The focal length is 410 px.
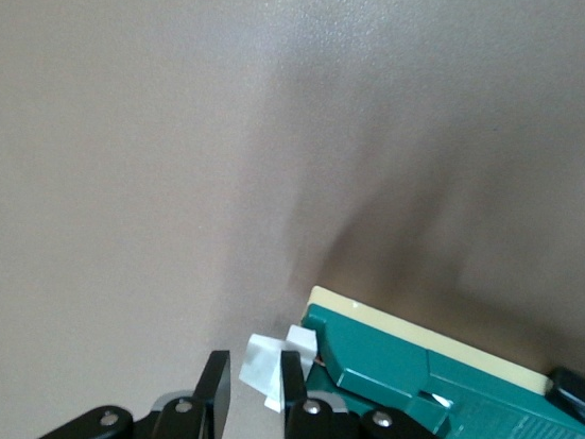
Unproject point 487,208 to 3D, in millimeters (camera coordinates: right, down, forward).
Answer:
(76, -4, 162)

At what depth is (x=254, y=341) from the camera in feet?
0.525

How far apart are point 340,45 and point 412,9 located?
0.027m

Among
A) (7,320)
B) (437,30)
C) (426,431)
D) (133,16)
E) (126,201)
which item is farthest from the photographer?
(7,320)

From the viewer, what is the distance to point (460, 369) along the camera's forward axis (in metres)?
0.162

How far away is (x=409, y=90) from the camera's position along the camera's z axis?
6.09 inches

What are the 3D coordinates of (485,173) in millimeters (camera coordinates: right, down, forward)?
(74, -17, 158)

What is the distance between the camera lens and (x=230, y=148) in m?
0.176

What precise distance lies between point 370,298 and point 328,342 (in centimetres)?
3.7

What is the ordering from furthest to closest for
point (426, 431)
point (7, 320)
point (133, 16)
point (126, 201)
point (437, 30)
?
point (7, 320)
point (126, 201)
point (133, 16)
point (437, 30)
point (426, 431)

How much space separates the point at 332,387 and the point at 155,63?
0.148 metres

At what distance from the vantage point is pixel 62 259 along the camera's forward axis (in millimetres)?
214

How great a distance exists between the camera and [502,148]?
0.154m

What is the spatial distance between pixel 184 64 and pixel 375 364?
0.141 m

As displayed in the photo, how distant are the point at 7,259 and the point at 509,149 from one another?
0.827 feet

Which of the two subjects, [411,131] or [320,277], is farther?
[320,277]

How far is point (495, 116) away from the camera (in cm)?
15.1

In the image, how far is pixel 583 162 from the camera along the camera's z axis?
0.491 ft

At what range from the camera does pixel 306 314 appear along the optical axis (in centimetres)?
17.0

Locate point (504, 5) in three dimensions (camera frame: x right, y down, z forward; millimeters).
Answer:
(72, -72, 140)

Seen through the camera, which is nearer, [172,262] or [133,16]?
[133,16]

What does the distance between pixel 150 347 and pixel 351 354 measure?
0.121 meters

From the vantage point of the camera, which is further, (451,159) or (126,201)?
(126,201)
